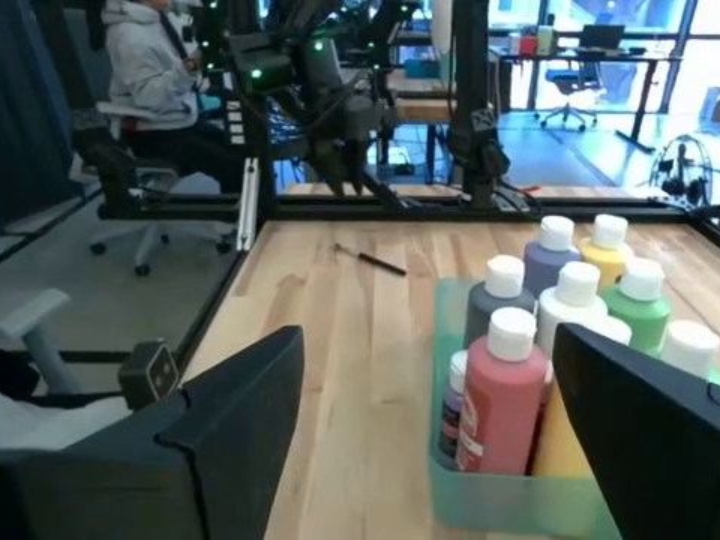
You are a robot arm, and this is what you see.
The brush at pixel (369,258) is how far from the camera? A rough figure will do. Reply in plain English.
The brush at pixel (369,258) has a depth from the camera of 70 cm.
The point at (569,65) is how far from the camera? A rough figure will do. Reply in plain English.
The point at (569,65) has a depth from the camera of 447 cm.
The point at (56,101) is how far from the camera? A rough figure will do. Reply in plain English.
The point at (56,101) has a depth from the camera of 301 cm.
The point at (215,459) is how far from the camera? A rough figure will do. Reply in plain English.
The point at (215,459) has a depth from the camera of 6 cm.
